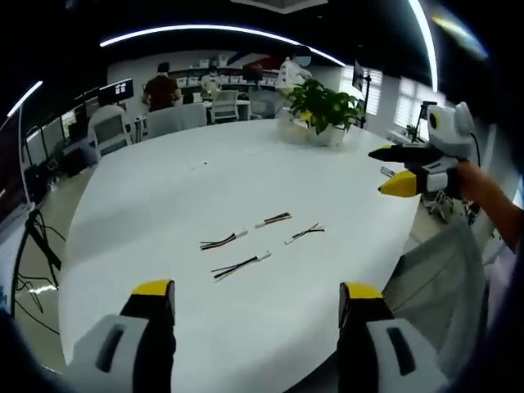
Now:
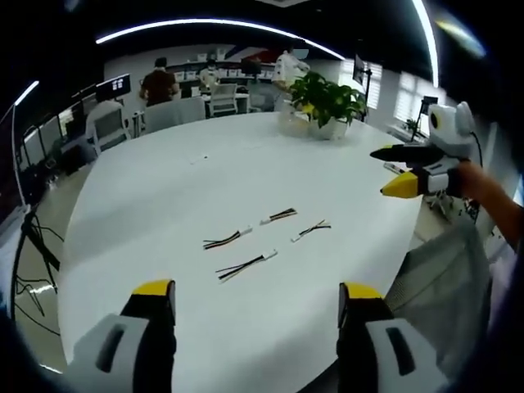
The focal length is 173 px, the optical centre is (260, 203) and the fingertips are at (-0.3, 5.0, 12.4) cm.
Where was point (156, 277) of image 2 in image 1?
[156, 277]
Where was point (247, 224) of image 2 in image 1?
[243, 227]
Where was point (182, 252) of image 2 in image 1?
[180, 253]
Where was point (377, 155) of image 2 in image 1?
[375, 155]
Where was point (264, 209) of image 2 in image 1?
[259, 212]
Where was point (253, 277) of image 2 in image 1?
[248, 277]
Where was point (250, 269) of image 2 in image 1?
[244, 270]
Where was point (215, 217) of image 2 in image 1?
[213, 220]
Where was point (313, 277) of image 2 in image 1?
[306, 278]
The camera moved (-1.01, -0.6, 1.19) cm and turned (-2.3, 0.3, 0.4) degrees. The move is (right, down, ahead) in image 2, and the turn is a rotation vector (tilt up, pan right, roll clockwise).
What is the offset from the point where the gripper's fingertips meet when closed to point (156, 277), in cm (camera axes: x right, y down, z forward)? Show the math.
Match in image 1: (156, 277)
Lens distortion: too large to triangulate
Depth ≈ 22.0 cm
Right of the camera ≈ -16.5 cm
Down from the camera ≈ 11.7 cm
From the fingertips = (right, down, depth) - fingertips = (-16.5, 11.7, 22.0) - (-0.3, 5.0, 12.4) = (-16.2, 6.7, 9.6) cm
Between the fingers? no
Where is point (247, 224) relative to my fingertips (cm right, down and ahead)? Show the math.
Match in image 1: (243, 227)
Lens distortion: small
Without the rotation = (243, 227) rotated by (2.3, -0.3, -0.4) degrees = (242, 220)
Disparity in x = 242 - 247 = -5 px, too small to triangulate
Depth ≈ 32.3 cm
Right of the camera = (x - centre x) × depth / focal length = (247 - 260) × 32.3 / 173 = -2.4 cm
Down from the camera = (y - centre y) × depth / focal length = (224 - 203) × 32.3 / 173 = 3.9 cm
From the fingertips = (right, down, depth) - fingertips = (-2.4, 3.9, 32.3) - (-0.3, 5.0, 12.4) = (-2.1, -1.1, 19.9) cm
Between the fingers? no
